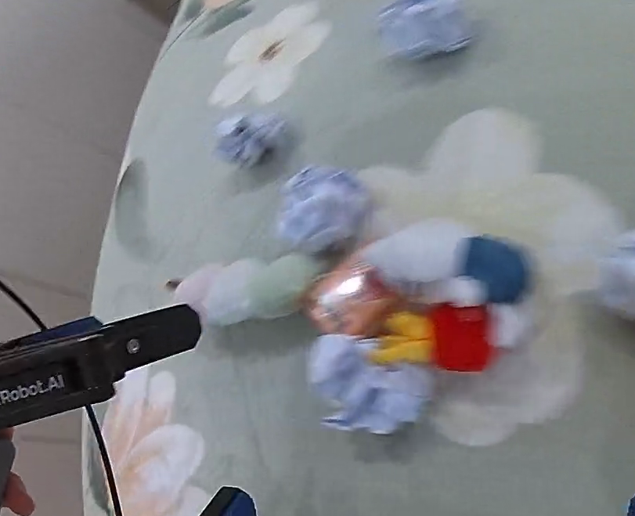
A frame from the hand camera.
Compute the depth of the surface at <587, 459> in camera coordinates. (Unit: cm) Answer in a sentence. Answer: Measured from the camera, the surface at <587, 459> is 18.5 cm away.
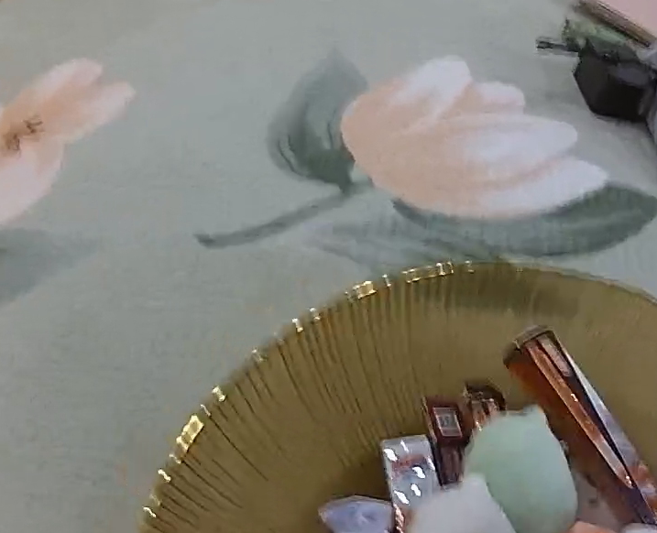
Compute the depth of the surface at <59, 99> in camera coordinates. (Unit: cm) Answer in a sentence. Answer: Measured from the camera, the surface at <59, 99> is 42.7 cm away.
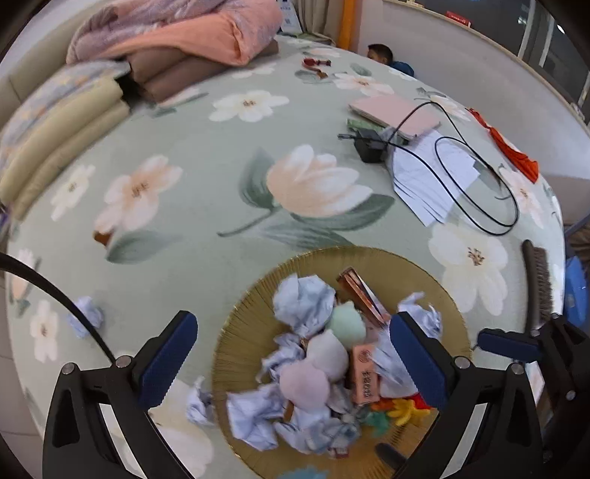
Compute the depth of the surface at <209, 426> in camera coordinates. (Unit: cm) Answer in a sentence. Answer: Measured from the camera, the surface at <209, 426> is 19.6 cm away.
